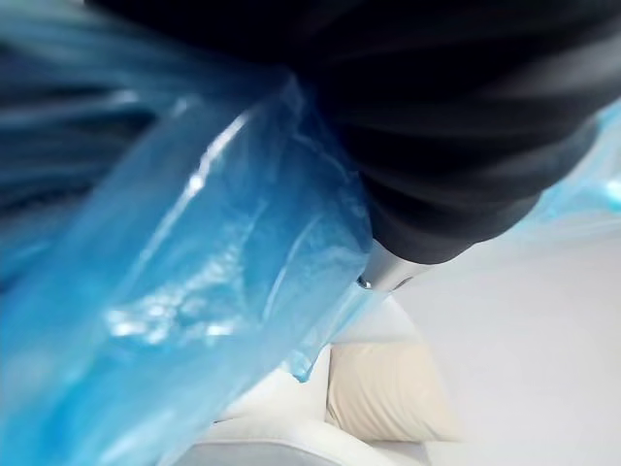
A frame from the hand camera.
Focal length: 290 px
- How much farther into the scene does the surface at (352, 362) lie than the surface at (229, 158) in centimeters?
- 86.1 centimetres
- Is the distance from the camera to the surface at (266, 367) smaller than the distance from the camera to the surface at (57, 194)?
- No
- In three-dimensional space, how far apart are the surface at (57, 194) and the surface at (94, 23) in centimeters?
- 4.0 centimetres
